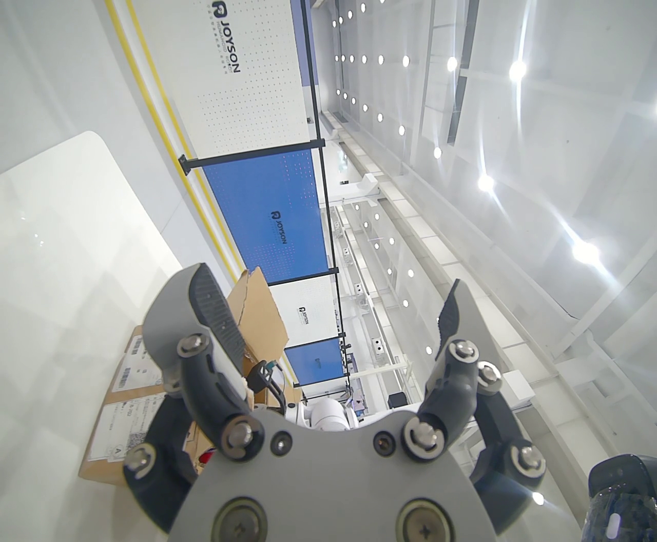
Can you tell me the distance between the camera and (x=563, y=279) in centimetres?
644.2

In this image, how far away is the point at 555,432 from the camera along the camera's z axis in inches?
226.44

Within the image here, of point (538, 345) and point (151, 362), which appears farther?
point (538, 345)

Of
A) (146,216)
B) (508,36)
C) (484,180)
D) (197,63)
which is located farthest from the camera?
(484,180)

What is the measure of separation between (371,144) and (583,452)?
13.881 metres

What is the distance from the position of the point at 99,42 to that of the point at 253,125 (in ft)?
3.185

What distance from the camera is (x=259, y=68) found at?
1.673 meters

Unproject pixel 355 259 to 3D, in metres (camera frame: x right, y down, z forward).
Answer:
(0.891, -0.502, 10.842)

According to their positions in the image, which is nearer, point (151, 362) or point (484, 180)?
point (151, 362)

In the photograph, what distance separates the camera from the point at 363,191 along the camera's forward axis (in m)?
11.881

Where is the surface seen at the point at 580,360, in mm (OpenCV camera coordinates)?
(6879, 2544, 6426)

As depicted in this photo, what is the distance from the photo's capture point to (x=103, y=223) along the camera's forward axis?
40.4cm

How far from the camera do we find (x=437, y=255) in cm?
885.2

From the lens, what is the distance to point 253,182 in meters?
2.191

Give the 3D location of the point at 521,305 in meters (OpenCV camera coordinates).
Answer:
(5.816, 1.099, 7.513)

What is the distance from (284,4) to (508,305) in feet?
28.940

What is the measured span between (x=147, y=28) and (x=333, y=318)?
3.368 metres

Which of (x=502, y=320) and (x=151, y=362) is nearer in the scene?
(x=151, y=362)

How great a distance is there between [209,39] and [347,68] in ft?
45.030

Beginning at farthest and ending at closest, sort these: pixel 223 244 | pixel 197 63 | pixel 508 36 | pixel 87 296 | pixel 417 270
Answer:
pixel 417 270
pixel 508 36
pixel 223 244
pixel 197 63
pixel 87 296

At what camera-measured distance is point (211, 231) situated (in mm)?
2260

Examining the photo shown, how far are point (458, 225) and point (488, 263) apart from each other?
1.697 m

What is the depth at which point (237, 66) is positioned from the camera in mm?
1648
